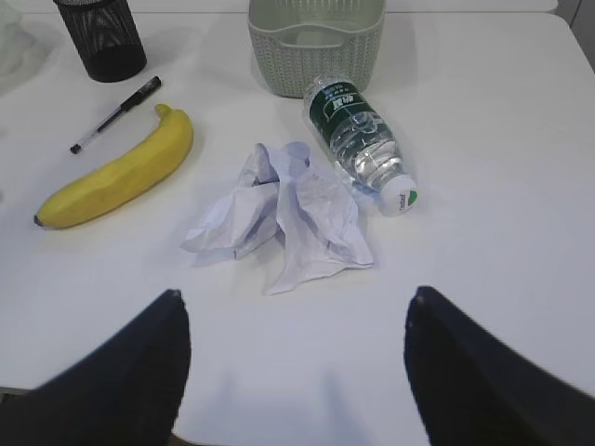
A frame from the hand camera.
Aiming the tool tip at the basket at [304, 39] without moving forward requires 1.8 cm right and 3.3 cm up.
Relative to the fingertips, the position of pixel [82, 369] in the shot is lower.
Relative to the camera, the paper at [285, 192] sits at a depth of 37.0 cm.
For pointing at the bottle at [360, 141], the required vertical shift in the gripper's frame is down.
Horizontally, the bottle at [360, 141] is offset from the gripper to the right.
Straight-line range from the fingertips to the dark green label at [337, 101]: 35.9 cm.
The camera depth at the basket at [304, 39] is 48.2 cm.
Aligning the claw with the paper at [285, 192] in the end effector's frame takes 0.3 cm left and 7.0 cm down.
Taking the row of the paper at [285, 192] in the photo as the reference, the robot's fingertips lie below it.
